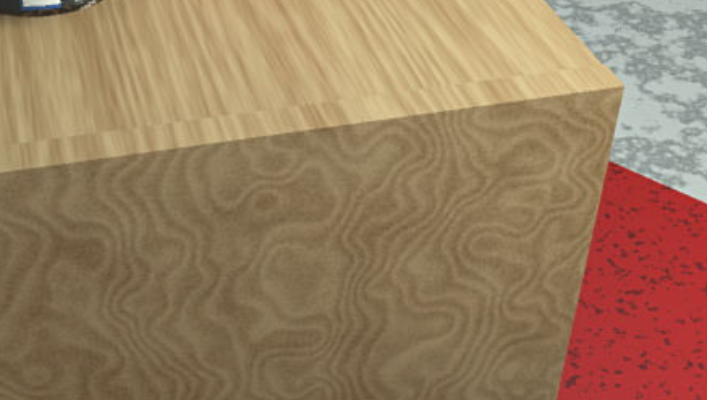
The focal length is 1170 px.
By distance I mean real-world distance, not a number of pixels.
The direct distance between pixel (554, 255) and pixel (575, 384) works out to twenty-six centimetres.
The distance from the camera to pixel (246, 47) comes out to forty-two centimetres.
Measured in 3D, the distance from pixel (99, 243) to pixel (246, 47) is nine centimetres.
